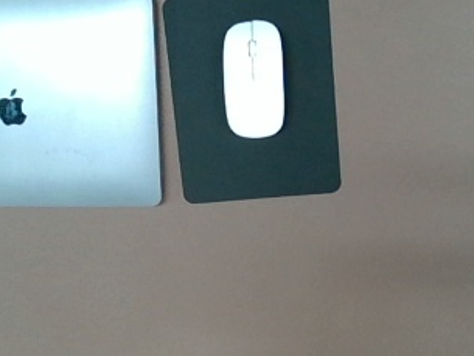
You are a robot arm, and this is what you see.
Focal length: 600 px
Longest visible extent of the mouse? Use a full sentence.
Answer:
The estimated length of the mouse is 11.4 centimetres.
Determine whether the mouse is narrower than 3 centimetres. (Y/N)
Answer:
N
Say the depth of the mouse. Use a full sentence.
Answer:
The depth of the mouse is 59.2 centimetres.
